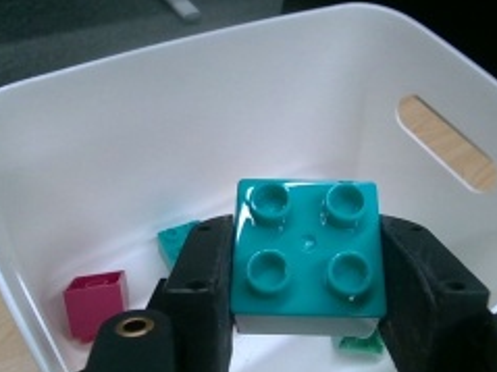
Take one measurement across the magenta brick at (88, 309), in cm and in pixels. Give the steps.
Actual size ≈ 3.3 cm
Edge pixels: (65, 313), (124, 304)
Apparent size = √((124 - 65)² + (313 - 304)²) = 60 px
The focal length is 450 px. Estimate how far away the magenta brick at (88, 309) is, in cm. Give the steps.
Depth = focal length × actual size / apparent size = 450 × 3.3 / 60 = 24.8 cm
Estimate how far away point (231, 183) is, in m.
0.334
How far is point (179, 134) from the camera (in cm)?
26.5
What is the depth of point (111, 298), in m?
0.259
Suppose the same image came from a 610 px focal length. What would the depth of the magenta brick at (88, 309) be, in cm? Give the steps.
Depth = focal length × actual size / apparent size = 610 × 3.3 / 60 = 33.5 cm
